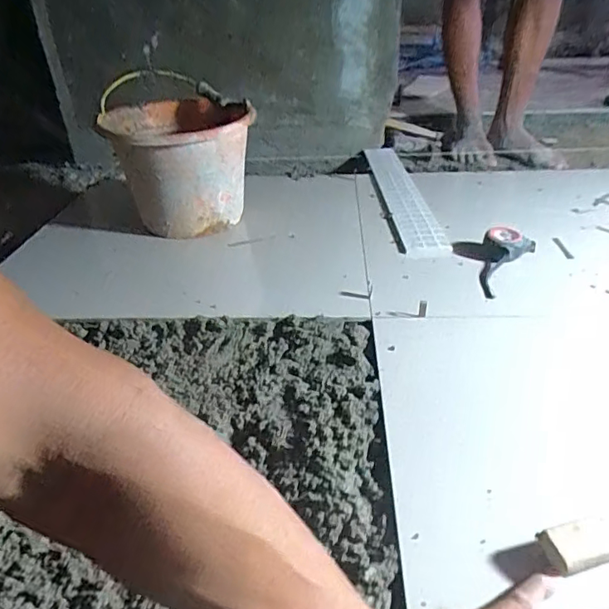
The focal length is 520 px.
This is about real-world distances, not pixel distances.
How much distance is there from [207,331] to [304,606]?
1.431ft

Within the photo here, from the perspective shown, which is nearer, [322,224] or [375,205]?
[375,205]

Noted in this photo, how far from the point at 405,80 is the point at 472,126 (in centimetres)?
51.2

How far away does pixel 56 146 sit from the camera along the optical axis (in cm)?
134.2

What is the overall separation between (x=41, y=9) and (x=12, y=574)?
124.2 cm

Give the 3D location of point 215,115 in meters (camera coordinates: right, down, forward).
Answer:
(-0.158, -0.333, 0.917)

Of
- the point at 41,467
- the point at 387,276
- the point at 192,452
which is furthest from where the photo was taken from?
the point at 387,276

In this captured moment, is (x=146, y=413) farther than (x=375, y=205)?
No

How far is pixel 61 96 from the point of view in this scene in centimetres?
126.9

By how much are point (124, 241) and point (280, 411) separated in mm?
1075

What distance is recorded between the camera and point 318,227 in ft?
3.844

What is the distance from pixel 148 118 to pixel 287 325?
563 mm

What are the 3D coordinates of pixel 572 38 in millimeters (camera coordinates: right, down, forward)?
(758, -754, 1470)

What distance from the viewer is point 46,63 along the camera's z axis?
125.4 cm

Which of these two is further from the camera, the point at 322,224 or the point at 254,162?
the point at 254,162

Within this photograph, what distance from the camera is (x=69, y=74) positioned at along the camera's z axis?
122.9 cm

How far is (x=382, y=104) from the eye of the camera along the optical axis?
4.416 ft

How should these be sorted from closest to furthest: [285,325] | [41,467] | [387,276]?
1. [41,467]
2. [285,325]
3. [387,276]

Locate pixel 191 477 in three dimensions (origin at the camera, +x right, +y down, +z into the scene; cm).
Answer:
(-4.9, 7.5, 22.4)

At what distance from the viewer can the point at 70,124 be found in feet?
4.258

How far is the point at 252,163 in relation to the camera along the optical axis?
130.3 centimetres

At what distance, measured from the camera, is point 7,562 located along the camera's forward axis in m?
0.401

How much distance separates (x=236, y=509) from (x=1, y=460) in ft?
0.329
